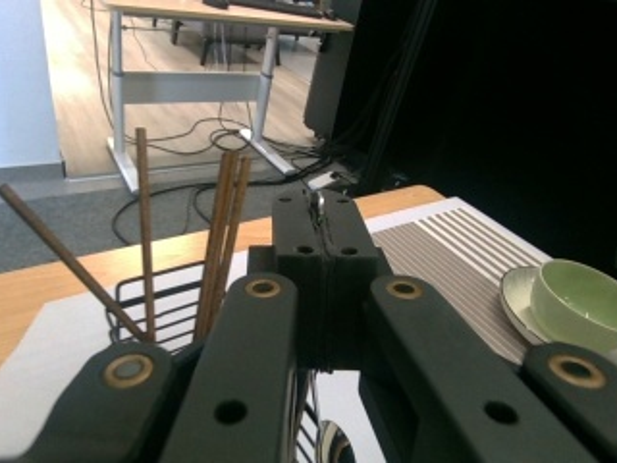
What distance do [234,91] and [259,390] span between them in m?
2.187

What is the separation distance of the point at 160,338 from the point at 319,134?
6.772 feet

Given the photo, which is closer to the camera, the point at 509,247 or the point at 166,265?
the point at 166,265

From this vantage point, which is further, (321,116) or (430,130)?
(321,116)

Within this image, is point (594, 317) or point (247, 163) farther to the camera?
point (594, 317)

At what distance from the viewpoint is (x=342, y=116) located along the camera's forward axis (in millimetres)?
2065

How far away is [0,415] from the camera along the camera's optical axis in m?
0.312

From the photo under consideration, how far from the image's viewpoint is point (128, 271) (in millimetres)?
490

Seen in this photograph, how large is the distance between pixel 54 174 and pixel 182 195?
1.683ft

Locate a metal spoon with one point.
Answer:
[319,205]

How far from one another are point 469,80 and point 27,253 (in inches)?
66.25

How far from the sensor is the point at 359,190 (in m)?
2.015

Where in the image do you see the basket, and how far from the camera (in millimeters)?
(166, 290), 460 millimeters

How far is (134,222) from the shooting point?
1.555 m

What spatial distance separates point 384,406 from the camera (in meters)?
0.078

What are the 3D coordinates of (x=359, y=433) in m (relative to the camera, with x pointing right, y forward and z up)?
(0.045, 0.374, -0.179)

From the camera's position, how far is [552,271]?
0.552 meters

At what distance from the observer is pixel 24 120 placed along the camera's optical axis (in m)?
1.474

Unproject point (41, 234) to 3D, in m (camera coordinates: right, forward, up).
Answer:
(-0.159, 0.238, -0.002)
